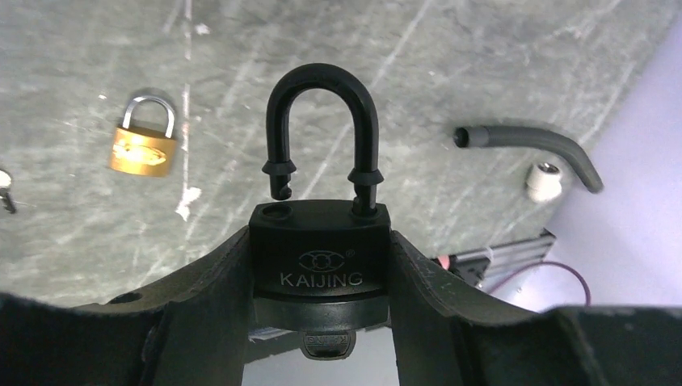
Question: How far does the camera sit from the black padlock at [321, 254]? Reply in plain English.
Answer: The black padlock at [321, 254] appears at a camera distance of 4.9 inches.

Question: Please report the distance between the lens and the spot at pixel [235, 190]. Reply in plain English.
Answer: The range from the camera to the spot at pixel [235, 190] is 11.8 inches.

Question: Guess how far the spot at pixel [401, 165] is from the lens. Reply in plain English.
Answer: Along the camera's viewing axis, the spot at pixel [401, 165] is 14.7 inches out.

